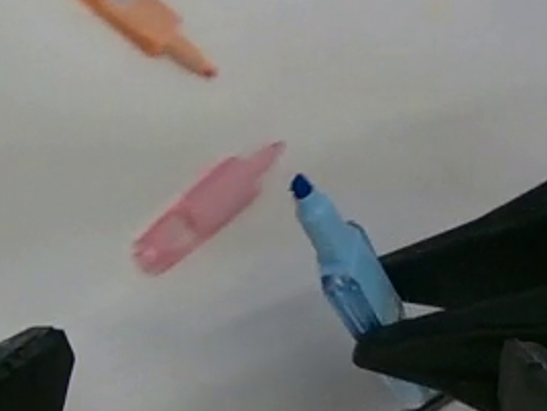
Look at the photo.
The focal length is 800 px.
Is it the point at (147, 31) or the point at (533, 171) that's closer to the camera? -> Should be the point at (147, 31).
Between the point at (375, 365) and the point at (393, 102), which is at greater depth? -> The point at (393, 102) is further away.
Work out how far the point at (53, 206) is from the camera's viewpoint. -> Roughly 380 mm from the viewpoint.
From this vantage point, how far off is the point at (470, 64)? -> 598 mm or so.
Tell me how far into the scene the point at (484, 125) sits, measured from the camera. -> 593 mm or so.
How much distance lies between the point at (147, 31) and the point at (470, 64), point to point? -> roughly 277 mm
